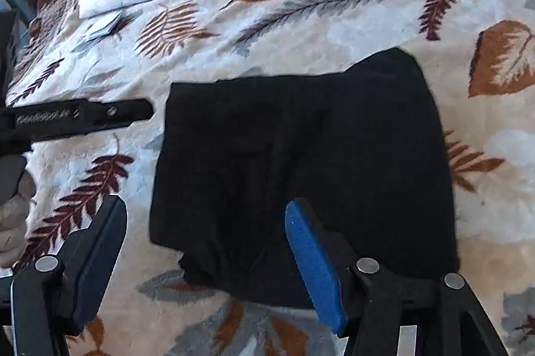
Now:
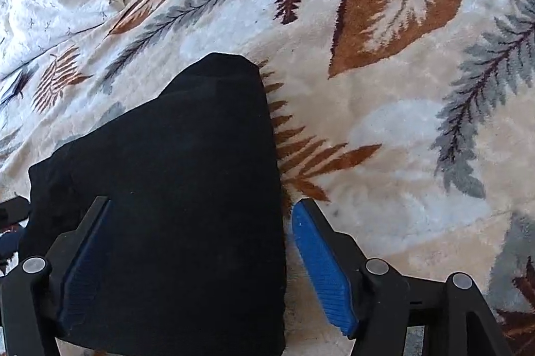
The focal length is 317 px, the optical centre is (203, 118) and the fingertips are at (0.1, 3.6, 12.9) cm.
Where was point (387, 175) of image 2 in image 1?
[509, 184]
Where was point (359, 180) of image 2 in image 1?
[493, 183]
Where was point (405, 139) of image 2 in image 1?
[520, 160]
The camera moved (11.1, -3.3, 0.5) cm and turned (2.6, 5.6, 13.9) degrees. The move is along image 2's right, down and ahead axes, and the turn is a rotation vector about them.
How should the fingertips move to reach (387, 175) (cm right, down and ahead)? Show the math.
Same point in image 1: (509, 184)
Lens distortion: too large to triangulate
Depth by eye ≈ 16.7 cm
Right of the camera ≈ 11.2 cm
Down from the camera ≈ 3.4 cm
From the fingertips = (right, down, depth) - fingertips = (11.2, 3.4, 16.7) - (0.1, 3.6, 12.9) = (11.1, -0.2, 3.8) cm
Is that point where the fingertips would close? no
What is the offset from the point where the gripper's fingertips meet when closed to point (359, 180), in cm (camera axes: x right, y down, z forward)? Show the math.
Same point in image 1: (493, 183)
Lens distortion: too large to triangulate
Depth by eye ≈ 17.3 cm
Right of the camera ≈ 9.5 cm
Down from the camera ≈ 3.8 cm
From the fingertips = (right, down, depth) - fingertips = (9.5, 3.8, 17.3) - (0.1, 3.6, 12.9) = (9.4, 0.2, 4.4) cm
Is that point where the fingertips would close? no
